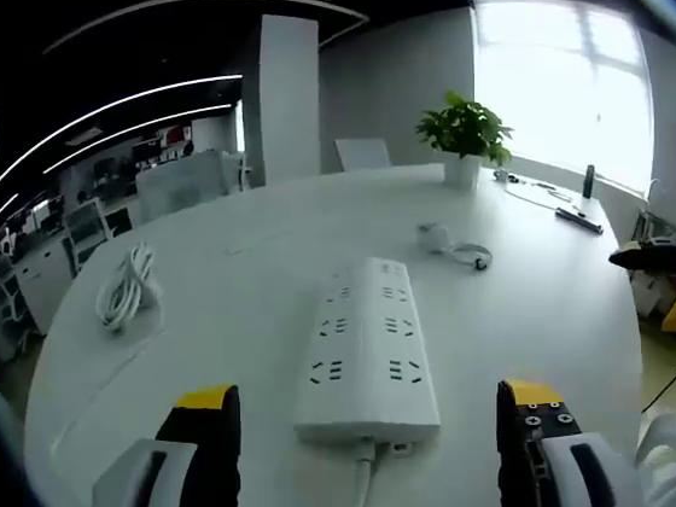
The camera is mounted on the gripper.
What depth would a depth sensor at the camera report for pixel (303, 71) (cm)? 231 cm.
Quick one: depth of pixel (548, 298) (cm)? 23 cm.
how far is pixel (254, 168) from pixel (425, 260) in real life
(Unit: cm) 284 cm.
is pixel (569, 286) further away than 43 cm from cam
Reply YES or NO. NO.
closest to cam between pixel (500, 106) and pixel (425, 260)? Pixel (425, 260).
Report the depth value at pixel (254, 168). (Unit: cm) 276 cm.
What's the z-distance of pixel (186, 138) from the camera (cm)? 414 cm.
